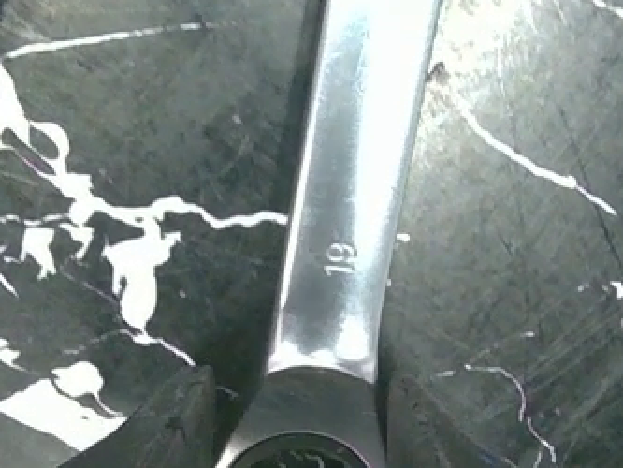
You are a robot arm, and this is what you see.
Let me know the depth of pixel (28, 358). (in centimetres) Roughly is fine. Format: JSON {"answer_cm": 14}
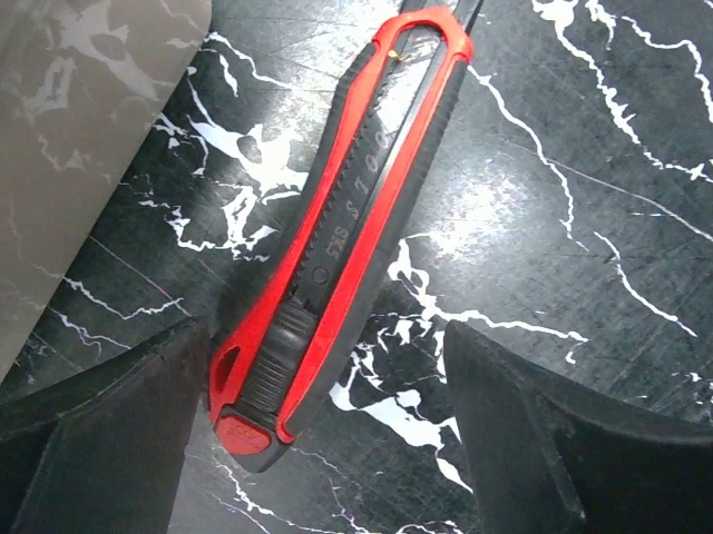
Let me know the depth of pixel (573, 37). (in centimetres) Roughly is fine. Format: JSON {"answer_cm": 15}
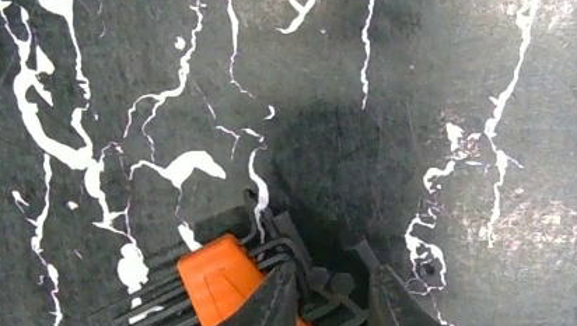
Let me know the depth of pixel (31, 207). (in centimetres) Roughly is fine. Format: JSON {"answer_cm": 17}
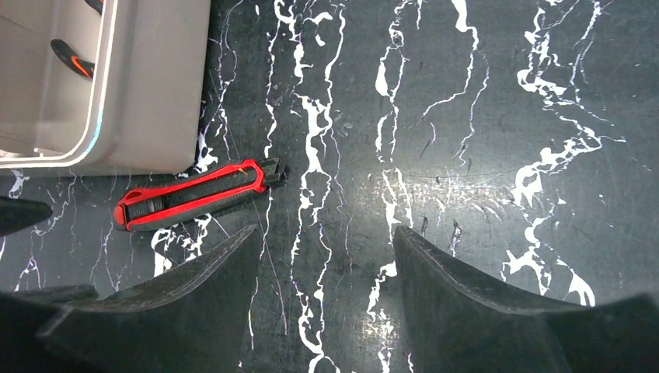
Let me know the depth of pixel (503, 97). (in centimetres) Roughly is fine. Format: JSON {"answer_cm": 23}
